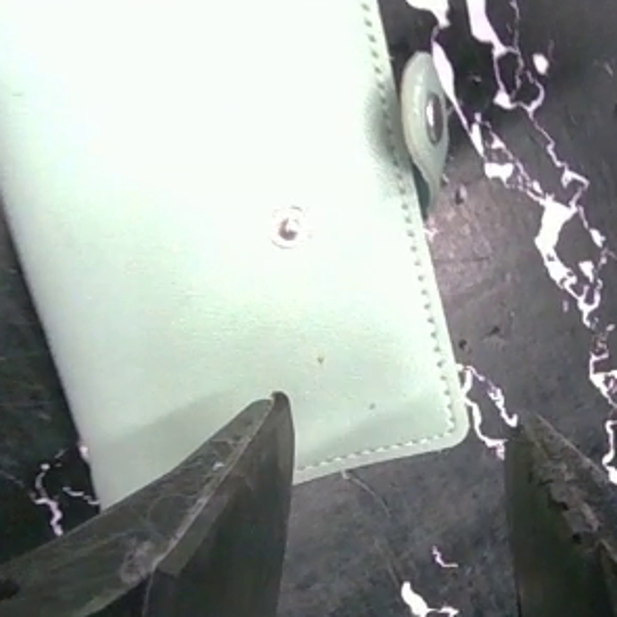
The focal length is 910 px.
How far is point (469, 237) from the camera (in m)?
0.221
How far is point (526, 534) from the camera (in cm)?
11.4
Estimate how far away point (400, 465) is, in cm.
22.2
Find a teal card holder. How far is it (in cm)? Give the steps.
Location: (178, 72)
Opposite edges: (21, 262), (413, 175)
Size in the image = sqrt((413 - 21)^2 + (262 - 175)^2) = 402 px
True size ≈ 7.8 cm
Depth = focal length * true size / size in the image = 910 * 7.8 / 402 = 17.7 cm
